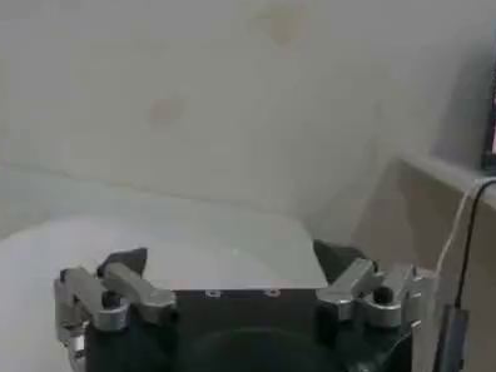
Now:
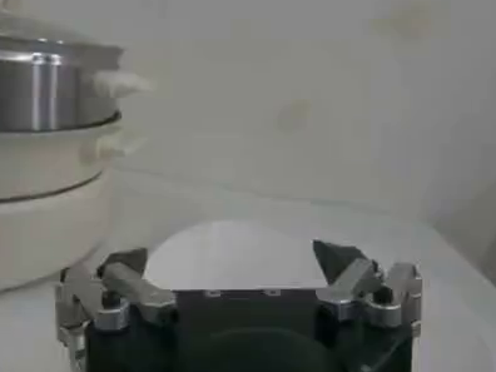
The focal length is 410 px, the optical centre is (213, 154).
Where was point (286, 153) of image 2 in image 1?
[163, 147]
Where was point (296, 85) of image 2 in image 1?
[174, 79]
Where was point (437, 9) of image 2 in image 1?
[310, 14]
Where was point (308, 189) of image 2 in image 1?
[185, 184]
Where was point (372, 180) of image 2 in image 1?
[247, 177]
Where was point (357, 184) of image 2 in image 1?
[233, 180]
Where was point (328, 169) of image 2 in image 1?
[205, 165]
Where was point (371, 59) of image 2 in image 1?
[248, 57]
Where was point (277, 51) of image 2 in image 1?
[155, 43]
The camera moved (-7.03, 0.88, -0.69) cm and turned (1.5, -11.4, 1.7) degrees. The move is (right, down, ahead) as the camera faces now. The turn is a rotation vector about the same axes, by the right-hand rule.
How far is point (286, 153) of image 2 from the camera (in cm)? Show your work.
In image 1: (163, 147)
Lens distortion: small
Without the rotation = (163, 147) rotated by (-1.5, 11.4, -1.7) degrees = (245, 158)
Parallax in x = 245 - 286 = -41 px
Pixels from centre = 245 - 213 = 32 px
Depth = (focal length × move right - pixels from centre × move ahead) / parallax = (410 × (-7.03) - 32 × (-0.69)) / (-41) = (-2882.3 - (-22.08)) / (-41) = -2860.22 / (-41) = 69.8 cm
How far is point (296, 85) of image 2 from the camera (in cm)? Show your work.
In image 1: (174, 79)
Lens distortion: small
Without the rotation = (174, 79) rotated by (-1.5, 11.4, -1.7) degrees = (254, 90)
Parallax in x = 254 - 296 = -42 px
Pixels from centre = 254 - 213 = 41 px
Depth = (focal length × move right - pixels from centre × move ahead) / parallax = (410 × (-7.03) - 41 × (-0.69)) / (-42) = (-2882.3 - (-28.29)) / (-42) = -2854.01 / (-42) = 68.0 cm
